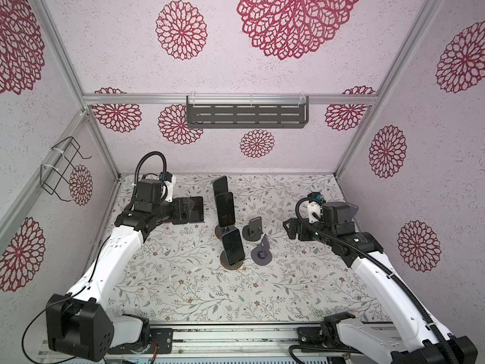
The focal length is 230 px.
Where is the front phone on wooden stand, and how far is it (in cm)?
(232, 243), 82.6 cm
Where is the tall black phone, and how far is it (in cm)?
(226, 210), 95.0 cm
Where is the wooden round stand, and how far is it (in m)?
(237, 264), 0.914 m
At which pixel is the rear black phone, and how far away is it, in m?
(220, 185), 1.005 m
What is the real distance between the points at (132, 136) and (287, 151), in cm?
75.9
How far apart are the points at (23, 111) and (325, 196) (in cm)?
120.8
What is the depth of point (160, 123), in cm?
105.3
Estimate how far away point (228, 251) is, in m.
0.841
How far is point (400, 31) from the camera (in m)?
0.786
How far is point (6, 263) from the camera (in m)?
0.625
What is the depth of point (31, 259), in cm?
71.1
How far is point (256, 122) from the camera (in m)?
0.956
